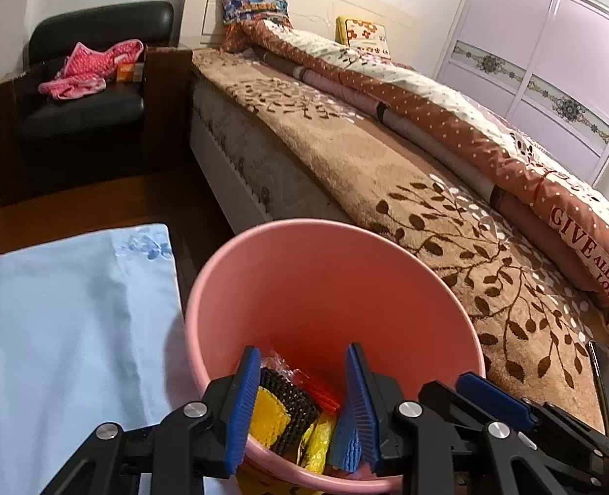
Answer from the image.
Pixel (48, 201) and the bed near (400, 186) sit about one hundred twenty-seven centimetres from each other.
Relative to the camera, pixel (48, 201) sits at a depth of ninety centimetres.
The distance from the camera to the pink bin near (331, 285) is thirty centimetres.
A straight line from the pink bin near (331, 285) to pixel (433, 75) would be two hundred ninety-two centimetres long.
The black armchair near (89, 97) sits eighty-five centimetres from the camera.
The distance from the camera to the bed near (400, 186) is forty-two centimetres.
The camera is separated from pixel (429, 344) by twenty-five centimetres.
From the viewpoint of this photo, pixel (323, 453) is twenty-six centimetres away.
